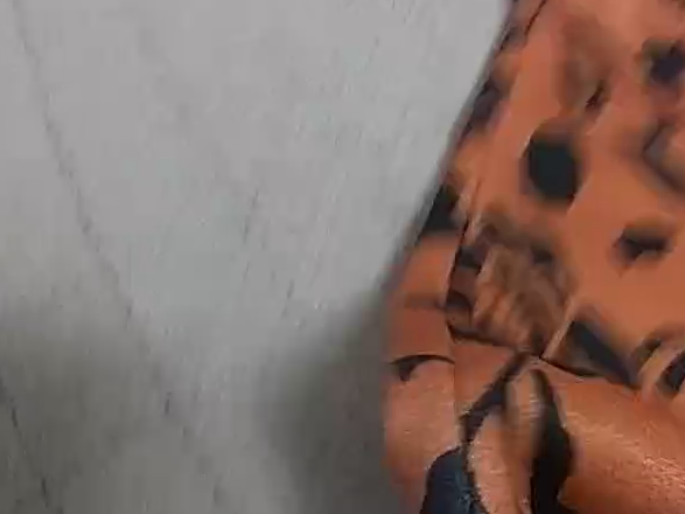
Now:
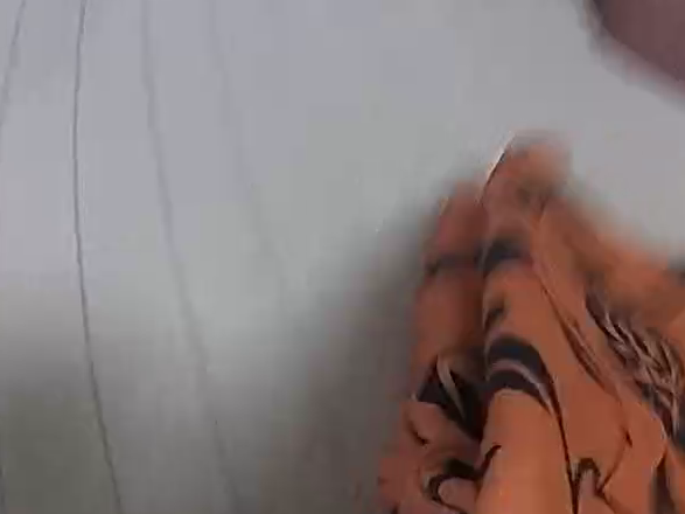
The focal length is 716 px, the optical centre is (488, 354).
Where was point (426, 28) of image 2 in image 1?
out of view
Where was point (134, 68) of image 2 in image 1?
out of view
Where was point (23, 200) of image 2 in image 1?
out of view
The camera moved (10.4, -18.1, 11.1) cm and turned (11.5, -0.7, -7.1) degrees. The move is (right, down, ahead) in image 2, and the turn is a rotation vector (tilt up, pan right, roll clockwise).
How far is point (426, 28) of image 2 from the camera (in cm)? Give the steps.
In image 1: out of view, so can't triangulate
Depth by eye ~ 36.1 cm
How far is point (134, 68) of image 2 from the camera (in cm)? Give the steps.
In image 1: out of view, so can't triangulate
Depth by eye ~ 27.3 cm
